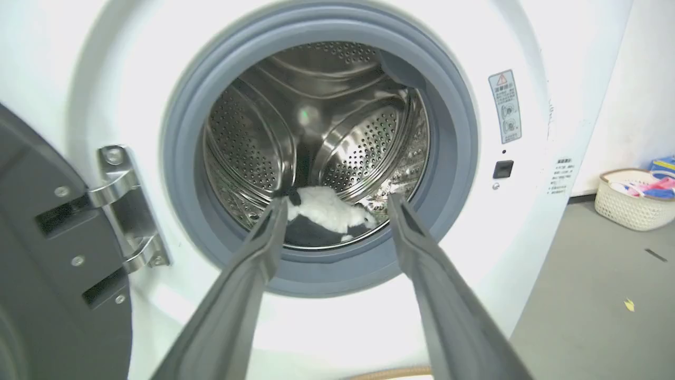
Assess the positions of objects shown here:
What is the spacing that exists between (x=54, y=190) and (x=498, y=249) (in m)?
0.462

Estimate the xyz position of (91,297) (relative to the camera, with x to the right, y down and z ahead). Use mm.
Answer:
(-213, 100, 216)

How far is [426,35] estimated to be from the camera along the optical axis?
23.5cm

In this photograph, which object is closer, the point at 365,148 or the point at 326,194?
the point at 326,194

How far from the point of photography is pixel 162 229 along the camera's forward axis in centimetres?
27.7

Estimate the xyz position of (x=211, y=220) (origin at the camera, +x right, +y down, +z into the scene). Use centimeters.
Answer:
(-14.0, 4.2, 29.2)

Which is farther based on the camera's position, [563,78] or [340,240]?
[340,240]

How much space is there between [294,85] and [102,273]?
47.2 centimetres

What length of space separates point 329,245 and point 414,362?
242mm

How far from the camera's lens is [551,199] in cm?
31.3

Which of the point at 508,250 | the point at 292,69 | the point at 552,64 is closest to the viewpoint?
the point at 552,64

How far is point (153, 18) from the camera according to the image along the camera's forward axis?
198 millimetres

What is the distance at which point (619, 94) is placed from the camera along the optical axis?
2.942 ft

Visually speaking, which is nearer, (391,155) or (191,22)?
(191,22)

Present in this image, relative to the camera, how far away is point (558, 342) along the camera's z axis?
57.5 centimetres

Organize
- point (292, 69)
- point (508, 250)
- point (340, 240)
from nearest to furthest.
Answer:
point (508, 250) → point (340, 240) → point (292, 69)

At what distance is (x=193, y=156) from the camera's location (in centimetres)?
24.8

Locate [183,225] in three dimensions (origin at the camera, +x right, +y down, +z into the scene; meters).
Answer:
(-0.163, 0.046, 0.277)

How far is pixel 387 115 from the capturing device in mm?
636

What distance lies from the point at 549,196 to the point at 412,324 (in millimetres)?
255

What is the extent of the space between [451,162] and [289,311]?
0.951ft

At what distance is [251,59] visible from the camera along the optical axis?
0.221 m

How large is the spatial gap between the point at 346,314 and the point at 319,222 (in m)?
0.152
